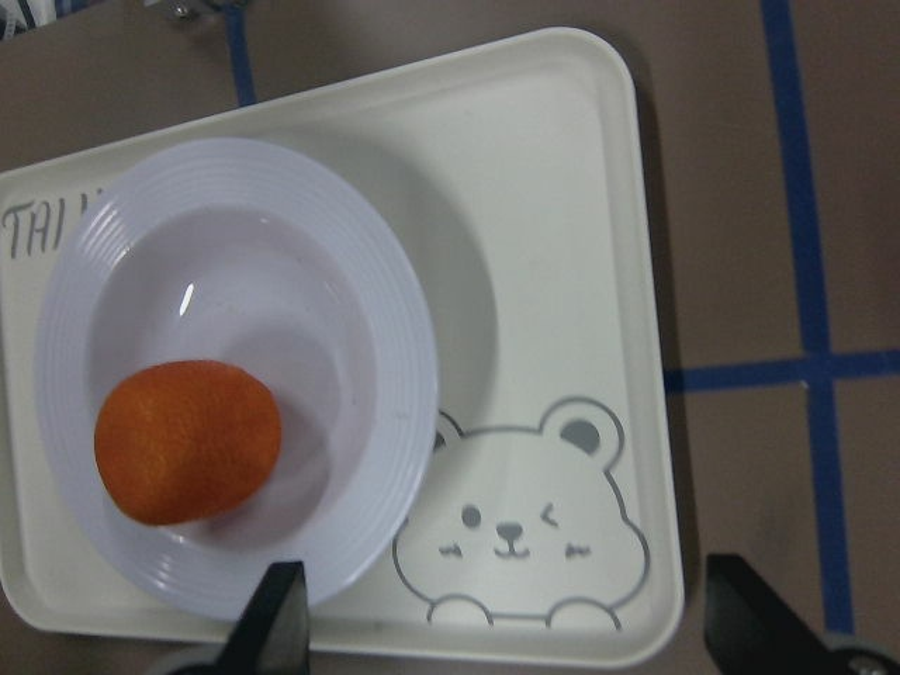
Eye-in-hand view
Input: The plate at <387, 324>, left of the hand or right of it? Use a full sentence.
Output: In the photo, the plate at <387, 324> is found to the left of the gripper.
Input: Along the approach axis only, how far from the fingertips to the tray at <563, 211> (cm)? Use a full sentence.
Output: Ignoring sideways offset, the tray at <563, 211> is ahead of the fingertips along the approach axis by 13cm.
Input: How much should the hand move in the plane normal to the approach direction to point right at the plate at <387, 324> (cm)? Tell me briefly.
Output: You'd move 4cm left and 5cm up.
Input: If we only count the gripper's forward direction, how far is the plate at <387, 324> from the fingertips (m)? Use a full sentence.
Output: Along the gripper's pointing direction, the plate at <387, 324> lies ahead of the fingertips by 0.13m.
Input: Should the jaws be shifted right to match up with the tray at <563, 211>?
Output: Yes
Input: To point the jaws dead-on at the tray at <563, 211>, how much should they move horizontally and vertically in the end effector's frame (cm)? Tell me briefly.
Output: It's 3cm right and 10cm up in the gripper's frame.
